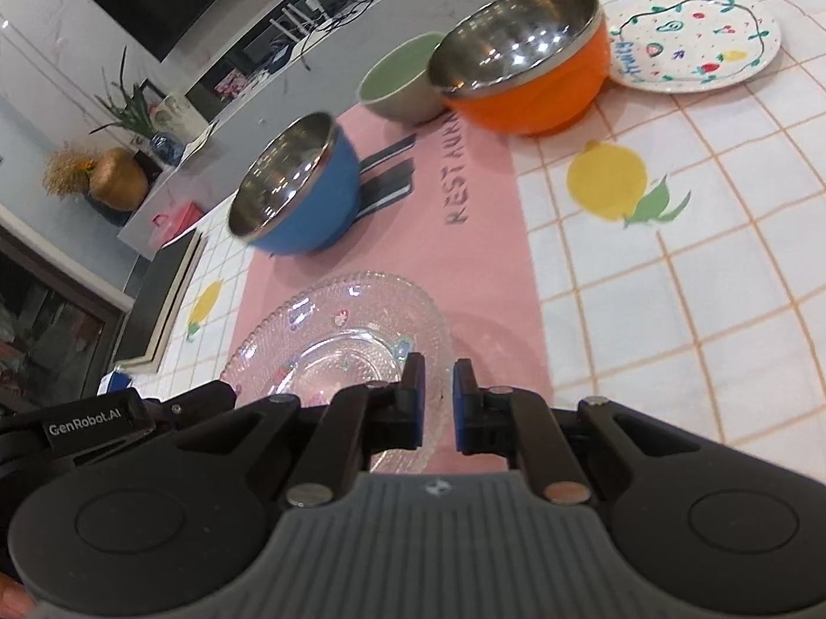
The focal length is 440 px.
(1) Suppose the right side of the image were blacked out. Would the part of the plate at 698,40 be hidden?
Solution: Yes.
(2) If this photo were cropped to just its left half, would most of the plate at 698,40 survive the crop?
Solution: No.
